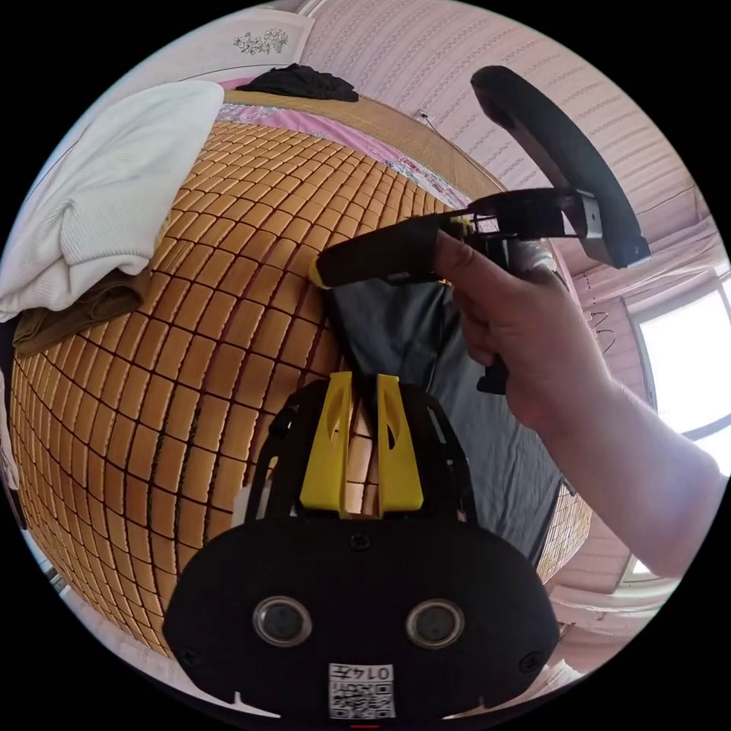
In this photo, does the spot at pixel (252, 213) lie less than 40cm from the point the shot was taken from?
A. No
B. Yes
B. Yes
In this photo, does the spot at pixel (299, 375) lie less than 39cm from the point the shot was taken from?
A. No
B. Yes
B. Yes
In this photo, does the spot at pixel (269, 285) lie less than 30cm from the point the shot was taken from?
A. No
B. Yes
B. Yes
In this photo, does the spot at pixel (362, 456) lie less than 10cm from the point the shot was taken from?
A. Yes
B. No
B. No
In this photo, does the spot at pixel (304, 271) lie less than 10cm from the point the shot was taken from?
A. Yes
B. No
B. No
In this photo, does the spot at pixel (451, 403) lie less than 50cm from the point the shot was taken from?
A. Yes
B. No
A. Yes
